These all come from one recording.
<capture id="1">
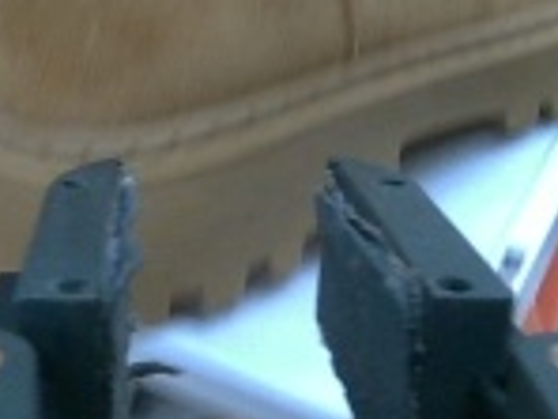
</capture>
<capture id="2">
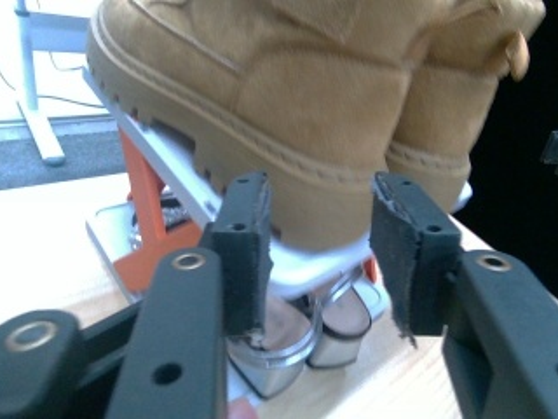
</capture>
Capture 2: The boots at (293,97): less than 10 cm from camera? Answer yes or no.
no
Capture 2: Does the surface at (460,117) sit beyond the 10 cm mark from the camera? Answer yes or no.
yes
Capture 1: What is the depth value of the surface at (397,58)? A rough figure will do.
around 20 cm
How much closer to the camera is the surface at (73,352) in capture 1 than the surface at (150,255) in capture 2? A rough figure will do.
20 cm
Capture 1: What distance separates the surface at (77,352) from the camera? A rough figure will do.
around 7 cm
